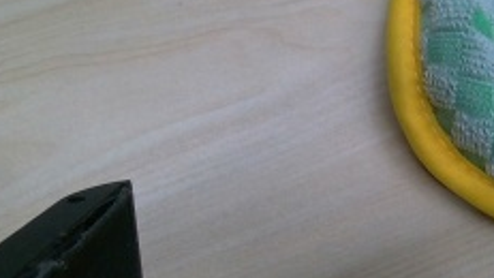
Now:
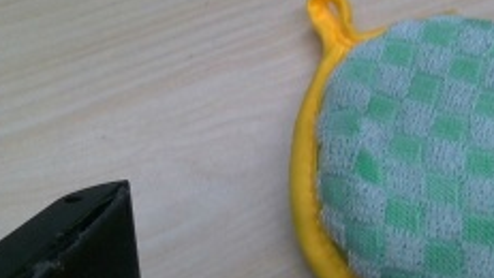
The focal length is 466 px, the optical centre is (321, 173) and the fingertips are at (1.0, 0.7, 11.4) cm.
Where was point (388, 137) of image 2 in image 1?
out of view
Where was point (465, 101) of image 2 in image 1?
out of view
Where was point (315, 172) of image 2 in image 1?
[419, 33]
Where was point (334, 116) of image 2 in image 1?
out of view
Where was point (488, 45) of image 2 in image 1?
out of view
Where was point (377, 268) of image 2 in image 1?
[490, 126]
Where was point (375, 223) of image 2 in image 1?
[491, 78]
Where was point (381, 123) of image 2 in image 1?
out of view
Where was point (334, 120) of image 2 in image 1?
out of view
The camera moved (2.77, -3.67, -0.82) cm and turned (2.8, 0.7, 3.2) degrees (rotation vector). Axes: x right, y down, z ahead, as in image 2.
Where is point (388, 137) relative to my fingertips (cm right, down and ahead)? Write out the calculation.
In image 1: out of view, so can't triangulate
Depth ≈ 14.8 cm
Right of the camera = (x - centre x) * depth / focal length = (388 - 321) * 14.8 / 466 = 2.1 cm
Down from the camera = (y - centre y) * depth / focal length = (137 - 173) * 14.8 / 466 = -1.1 cm
Offset = (right, down, depth) - fingertips = (2.1, -1.1, 14.8) - (1.0, 0.7, 11.4) = (1.1, -1.8, 3.4) cm
Would closing now pinch that exact spot? no
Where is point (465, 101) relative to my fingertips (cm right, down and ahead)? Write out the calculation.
In image 1: out of view, so can't triangulate
Depth ≈ 15.2 cm
Right of the camera = (x - centre x) * depth / focal length = (465 - 321) * 15.2 / 466 = 4.7 cm
Down from the camera = (y - centre y) * depth / focal length = (101 - 173) * 15.2 / 466 = -2.3 cm
Offset = (right, down, depth) - fingertips = (4.7, -2.3, 15.2) - (1.0, 0.7, 11.4) = (3.7, -3.0, 3.8) cm
Would closing now pinch that exact spot? no
